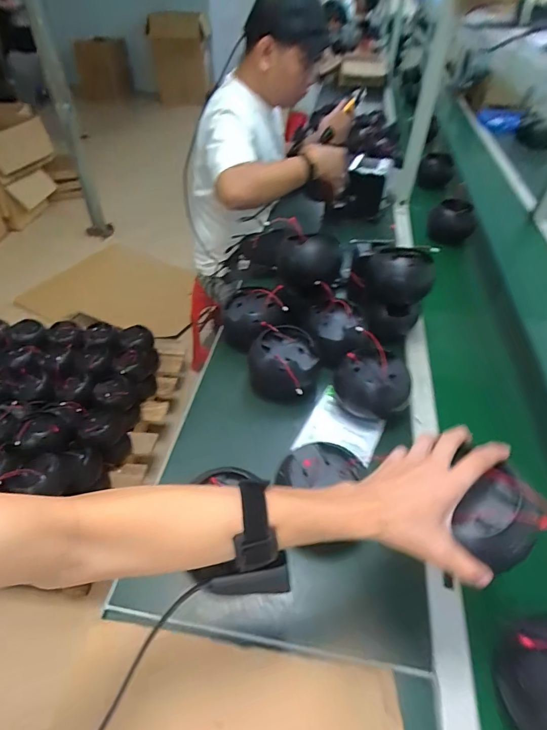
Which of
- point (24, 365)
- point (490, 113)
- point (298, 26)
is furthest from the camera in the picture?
point (490, 113)

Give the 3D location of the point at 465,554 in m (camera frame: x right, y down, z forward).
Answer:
(0.173, 0.170, 0.359)

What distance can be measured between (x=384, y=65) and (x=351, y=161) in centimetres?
171.8

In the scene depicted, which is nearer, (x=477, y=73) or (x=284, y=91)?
(x=477, y=73)

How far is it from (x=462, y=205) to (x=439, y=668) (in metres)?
1.090

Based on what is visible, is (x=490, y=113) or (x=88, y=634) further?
(x=490, y=113)

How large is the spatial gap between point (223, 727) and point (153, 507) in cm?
29.2

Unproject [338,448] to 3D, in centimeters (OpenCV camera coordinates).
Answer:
(9.2, 11.9, 56.6)

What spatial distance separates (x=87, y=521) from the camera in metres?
0.277

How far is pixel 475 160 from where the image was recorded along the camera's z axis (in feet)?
5.786

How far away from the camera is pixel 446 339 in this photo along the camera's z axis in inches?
33.05

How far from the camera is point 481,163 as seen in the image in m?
1.723

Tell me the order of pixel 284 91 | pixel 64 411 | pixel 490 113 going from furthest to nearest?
pixel 490 113
pixel 64 411
pixel 284 91

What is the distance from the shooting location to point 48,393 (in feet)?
4.178

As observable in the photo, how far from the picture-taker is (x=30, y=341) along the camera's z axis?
4.929 ft

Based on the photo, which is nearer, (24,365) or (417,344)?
(417,344)

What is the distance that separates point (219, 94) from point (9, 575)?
110.6 centimetres

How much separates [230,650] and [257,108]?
3.879ft

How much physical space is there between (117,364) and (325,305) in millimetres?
865

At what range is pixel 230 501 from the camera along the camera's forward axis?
328 millimetres

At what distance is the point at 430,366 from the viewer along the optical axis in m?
0.795

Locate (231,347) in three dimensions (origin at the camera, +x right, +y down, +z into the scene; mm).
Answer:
(-86, -36, 822)

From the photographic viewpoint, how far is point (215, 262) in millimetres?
1346
